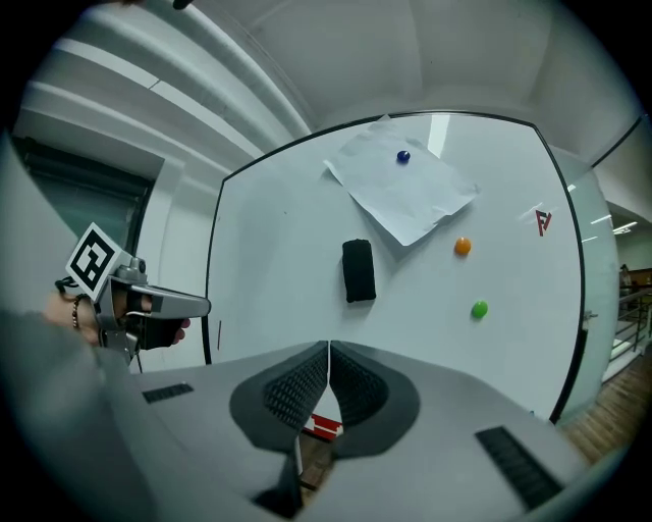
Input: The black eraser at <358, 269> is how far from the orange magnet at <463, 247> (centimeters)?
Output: 19.7
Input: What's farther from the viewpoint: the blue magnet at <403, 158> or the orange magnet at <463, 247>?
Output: blue magnet
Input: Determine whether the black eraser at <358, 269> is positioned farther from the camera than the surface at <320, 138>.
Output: No
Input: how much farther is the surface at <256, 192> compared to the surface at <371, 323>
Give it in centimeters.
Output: 18.8
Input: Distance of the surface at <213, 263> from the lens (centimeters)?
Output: 53.5
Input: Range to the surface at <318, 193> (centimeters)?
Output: 36.6
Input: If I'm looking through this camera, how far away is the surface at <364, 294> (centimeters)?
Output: 26.1
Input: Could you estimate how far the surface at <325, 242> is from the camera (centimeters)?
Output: 34.2
